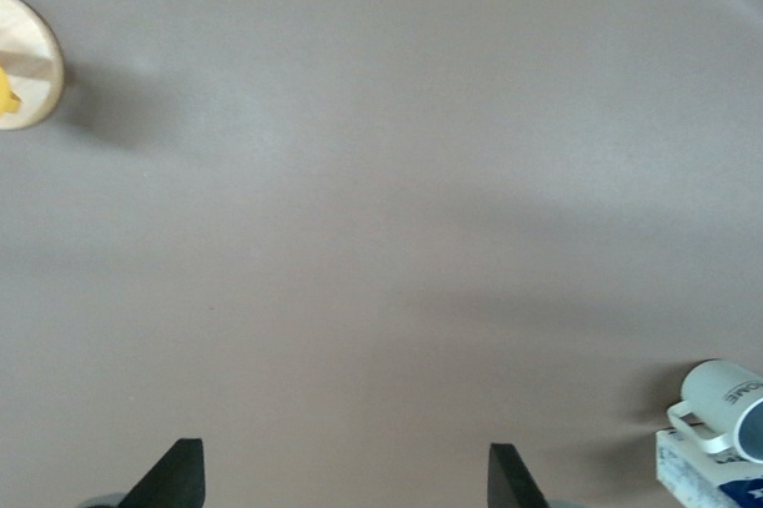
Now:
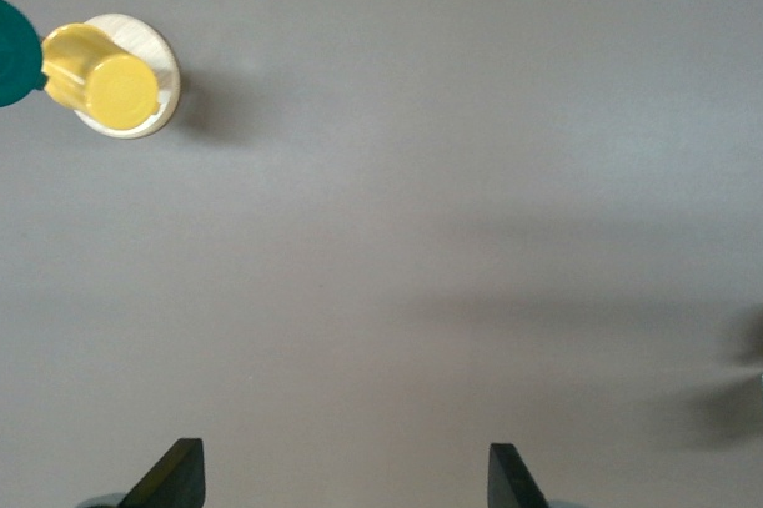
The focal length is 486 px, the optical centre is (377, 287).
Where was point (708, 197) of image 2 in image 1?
[618, 252]
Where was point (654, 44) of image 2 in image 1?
[575, 90]
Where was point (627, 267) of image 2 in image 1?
[532, 316]
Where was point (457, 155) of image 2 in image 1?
[364, 184]
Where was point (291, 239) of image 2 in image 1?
[181, 256]
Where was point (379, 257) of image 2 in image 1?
[274, 284]
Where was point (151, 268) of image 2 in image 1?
[25, 274]
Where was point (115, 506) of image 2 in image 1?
on the gripper
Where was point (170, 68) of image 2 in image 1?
[50, 57]
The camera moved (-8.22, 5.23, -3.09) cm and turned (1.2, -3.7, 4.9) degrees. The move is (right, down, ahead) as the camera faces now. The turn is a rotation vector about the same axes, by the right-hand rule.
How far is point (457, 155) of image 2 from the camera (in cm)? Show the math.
Match in image 1: (364, 184)
Lens distortion: small
Without the rotation = (364, 184) rotated by (-1.2, 3.7, -4.9) degrees = (387, 195)
Parallax in x = 387 - 457 = -70 px
Pixels from centre = 387 - 377 = 10 px
Depth = (focal length * move right - pixels from centre * move ahead) / parallax = (486 * (-8.22) - 10 * (-3.09)) / (-70) = (-3994.92 - (-30.9)) / (-70) = -3964.02 / (-70) = 56.6 cm
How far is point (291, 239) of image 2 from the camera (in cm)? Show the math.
Match in image 1: (181, 256)
Lens distortion: small
Without the rotation = (181, 256) rotated by (-1.2, 3.7, -4.9) degrees = (215, 282)
Parallax in x = 215 - 291 = -76 px
Pixels from centre = 215 - 377 = -162 px
Depth = (focal length * move right - pixels from centre * move ahead) / parallax = (486 * (-8.22) - (-162) * (-3.09)) / (-76) = (-3994.92 - 500.58) / (-76) = -4495.5 / (-76) = 59.2 cm
